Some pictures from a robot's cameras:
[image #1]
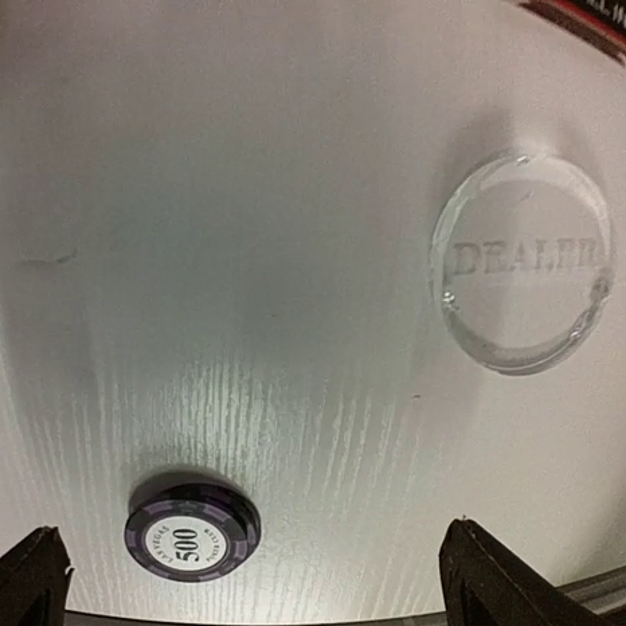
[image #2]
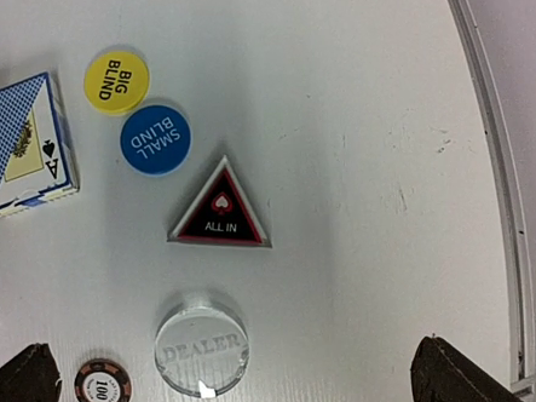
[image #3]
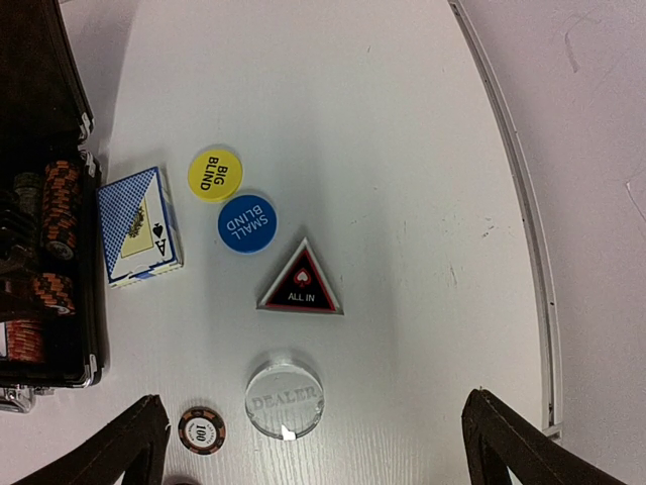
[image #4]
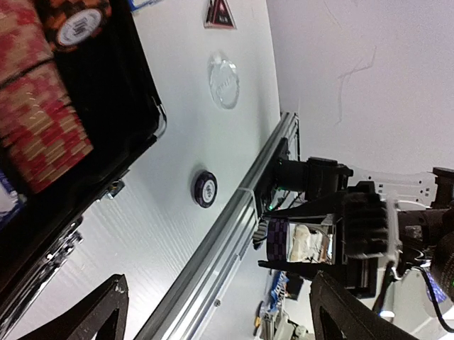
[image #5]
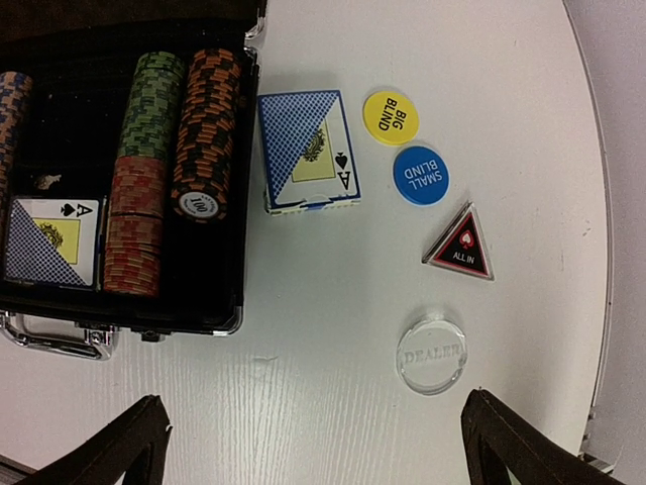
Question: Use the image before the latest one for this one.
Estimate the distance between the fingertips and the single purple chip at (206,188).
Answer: ~7.1 inches

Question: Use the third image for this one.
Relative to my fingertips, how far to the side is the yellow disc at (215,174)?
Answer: Left: 3.4 inches

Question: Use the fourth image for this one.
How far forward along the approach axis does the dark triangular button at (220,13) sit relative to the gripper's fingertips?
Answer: ~9.9 inches

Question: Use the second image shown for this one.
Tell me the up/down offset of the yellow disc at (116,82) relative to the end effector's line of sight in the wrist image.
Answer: Up: 0.3 inches

